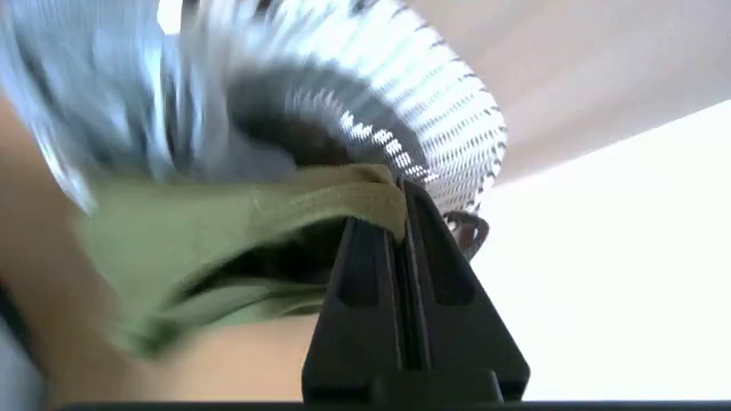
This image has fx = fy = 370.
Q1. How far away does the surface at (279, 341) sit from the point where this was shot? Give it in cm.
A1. 69.2 cm

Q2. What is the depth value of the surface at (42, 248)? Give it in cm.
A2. 57.9 cm

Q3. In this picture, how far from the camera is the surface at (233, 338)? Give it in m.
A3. 0.658 m

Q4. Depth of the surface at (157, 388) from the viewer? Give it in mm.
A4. 615 mm

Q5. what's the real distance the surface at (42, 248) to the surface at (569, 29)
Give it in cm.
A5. 95.1 cm

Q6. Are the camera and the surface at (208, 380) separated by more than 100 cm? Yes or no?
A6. no

